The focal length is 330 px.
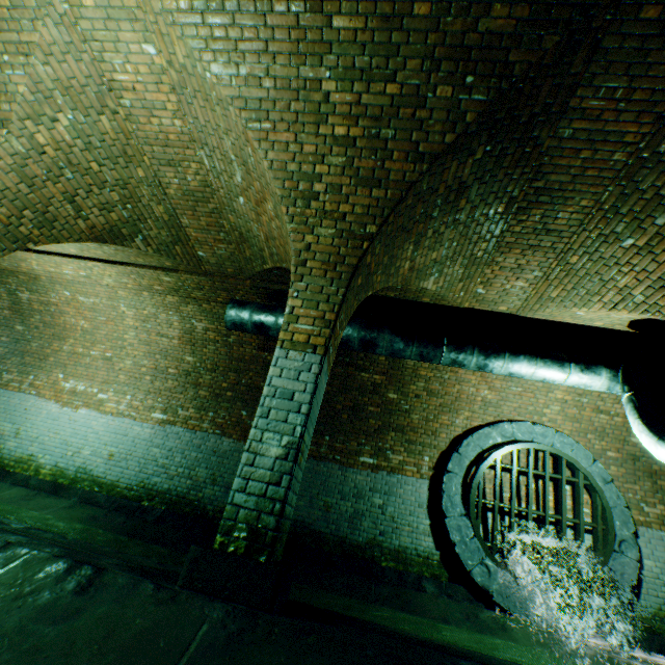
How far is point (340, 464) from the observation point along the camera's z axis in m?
7.20

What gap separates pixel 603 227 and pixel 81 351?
11.0 m

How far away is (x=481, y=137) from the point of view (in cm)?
333

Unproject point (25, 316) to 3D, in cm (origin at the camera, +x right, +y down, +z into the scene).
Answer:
(-822, -43, 891)

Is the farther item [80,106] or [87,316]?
[87,316]

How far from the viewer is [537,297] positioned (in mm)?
5324

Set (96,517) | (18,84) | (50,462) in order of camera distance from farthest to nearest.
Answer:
(50,462) → (96,517) → (18,84)

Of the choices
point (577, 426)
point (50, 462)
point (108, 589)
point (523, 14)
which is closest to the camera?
point (108, 589)

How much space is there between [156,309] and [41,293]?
332 cm

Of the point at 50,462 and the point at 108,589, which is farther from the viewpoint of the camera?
the point at 50,462

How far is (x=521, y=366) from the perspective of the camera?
18.1 ft

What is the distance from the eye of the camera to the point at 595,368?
5.36m

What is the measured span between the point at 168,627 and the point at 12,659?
0.62 m

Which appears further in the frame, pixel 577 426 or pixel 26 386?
pixel 26 386

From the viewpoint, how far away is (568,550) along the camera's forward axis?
6.26 metres

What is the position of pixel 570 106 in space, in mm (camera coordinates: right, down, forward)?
(2286, -2167, 3188)

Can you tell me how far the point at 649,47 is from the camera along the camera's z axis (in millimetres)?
2746

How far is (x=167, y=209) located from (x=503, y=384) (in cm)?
725

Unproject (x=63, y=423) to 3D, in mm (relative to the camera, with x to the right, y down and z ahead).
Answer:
(-6418, 2173, 7945)

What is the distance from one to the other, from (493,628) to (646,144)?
6884 millimetres

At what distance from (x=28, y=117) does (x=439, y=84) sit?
4.77m

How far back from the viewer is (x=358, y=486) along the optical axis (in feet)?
22.9

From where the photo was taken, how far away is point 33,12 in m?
3.41
